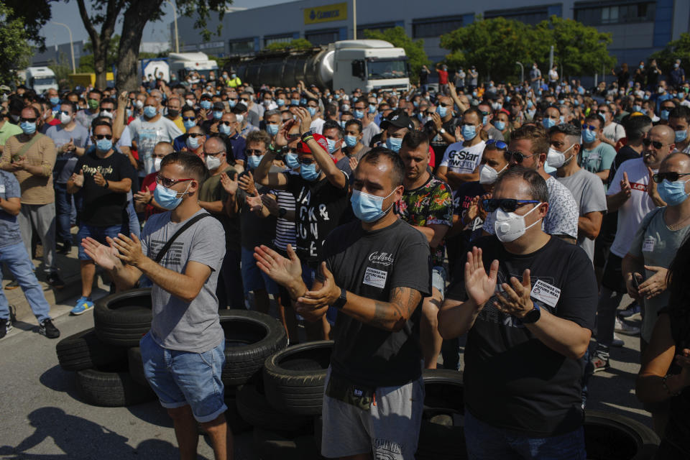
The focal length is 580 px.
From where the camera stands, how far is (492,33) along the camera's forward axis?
46.2m

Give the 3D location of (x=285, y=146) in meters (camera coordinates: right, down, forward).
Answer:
(-0.58, -0.82, 5.69)

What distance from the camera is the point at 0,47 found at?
1362cm

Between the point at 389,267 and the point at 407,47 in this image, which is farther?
the point at 407,47

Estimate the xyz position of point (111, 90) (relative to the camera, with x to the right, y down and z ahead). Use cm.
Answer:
(-774, -464, 1927)

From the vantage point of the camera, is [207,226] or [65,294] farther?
[65,294]

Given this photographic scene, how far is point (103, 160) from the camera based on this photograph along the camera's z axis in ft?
23.9

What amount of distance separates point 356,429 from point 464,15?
69519mm

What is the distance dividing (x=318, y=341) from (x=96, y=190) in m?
4.06

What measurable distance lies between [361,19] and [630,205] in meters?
75.6

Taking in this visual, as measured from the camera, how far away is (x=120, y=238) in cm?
318

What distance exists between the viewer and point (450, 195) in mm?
4617

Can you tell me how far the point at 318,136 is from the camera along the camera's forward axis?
539 cm

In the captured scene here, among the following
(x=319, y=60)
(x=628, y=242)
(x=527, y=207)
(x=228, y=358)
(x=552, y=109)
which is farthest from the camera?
(x=319, y=60)

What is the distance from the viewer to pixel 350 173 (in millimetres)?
5551

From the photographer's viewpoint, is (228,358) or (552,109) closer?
(228,358)

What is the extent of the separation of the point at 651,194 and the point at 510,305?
10.7 feet

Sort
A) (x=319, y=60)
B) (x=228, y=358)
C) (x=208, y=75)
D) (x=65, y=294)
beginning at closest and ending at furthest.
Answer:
(x=228, y=358), (x=65, y=294), (x=319, y=60), (x=208, y=75)

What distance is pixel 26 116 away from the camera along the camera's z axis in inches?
294

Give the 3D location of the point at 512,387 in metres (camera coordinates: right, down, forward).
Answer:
(0.75, 0.70, 2.59)

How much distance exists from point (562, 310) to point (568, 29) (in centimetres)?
4958

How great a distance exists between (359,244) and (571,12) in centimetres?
6482

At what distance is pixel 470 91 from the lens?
27.7 meters
